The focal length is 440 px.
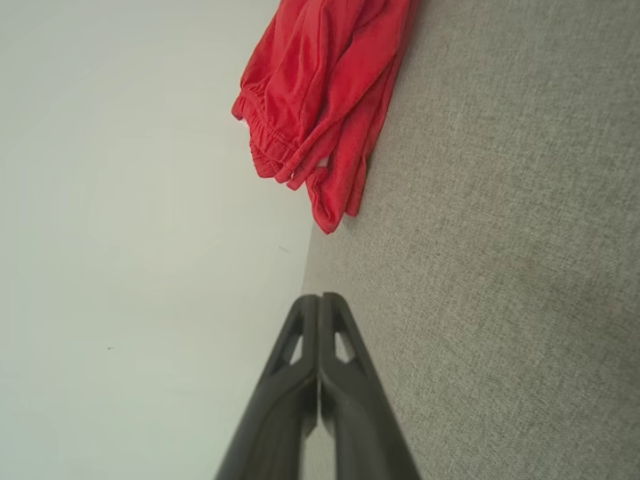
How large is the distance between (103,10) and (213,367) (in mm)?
478

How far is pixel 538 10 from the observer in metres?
0.17

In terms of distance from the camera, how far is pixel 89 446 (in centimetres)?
65.7

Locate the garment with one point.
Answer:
[328,76]

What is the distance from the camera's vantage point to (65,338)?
627 mm

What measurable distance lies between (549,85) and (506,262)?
65mm

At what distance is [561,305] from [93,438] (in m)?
0.73

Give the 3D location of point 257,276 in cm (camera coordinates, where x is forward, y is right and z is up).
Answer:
(64.6, -9.1, -5.4)

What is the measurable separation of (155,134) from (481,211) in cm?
51.2

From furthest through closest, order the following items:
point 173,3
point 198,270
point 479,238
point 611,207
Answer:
point 198,270
point 173,3
point 479,238
point 611,207

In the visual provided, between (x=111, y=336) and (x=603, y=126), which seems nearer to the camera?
(x=603, y=126)

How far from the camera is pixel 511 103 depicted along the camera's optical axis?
0.18 meters

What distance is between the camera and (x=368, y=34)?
26.4cm

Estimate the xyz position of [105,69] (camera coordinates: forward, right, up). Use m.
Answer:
(0.543, -0.250, 0.198)

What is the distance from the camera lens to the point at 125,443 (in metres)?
0.66

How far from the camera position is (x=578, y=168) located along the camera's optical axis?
14.1 centimetres

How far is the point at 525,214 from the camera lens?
16.0 centimetres

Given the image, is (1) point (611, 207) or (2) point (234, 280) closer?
(1) point (611, 207)
